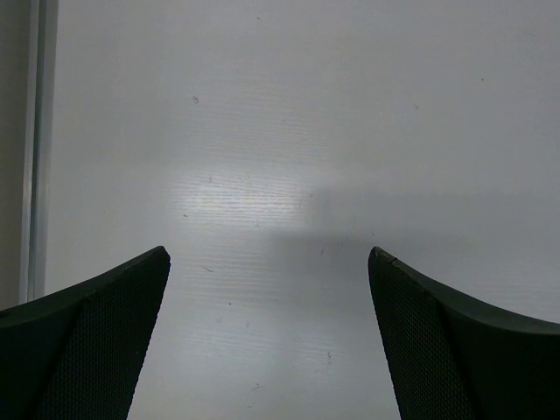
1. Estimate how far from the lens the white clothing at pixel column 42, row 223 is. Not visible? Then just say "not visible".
not visible
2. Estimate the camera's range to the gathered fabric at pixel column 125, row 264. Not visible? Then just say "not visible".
not visible
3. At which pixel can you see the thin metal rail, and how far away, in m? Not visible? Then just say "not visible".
column 36, row 131, 0.369 m
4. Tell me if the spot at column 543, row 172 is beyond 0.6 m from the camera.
No
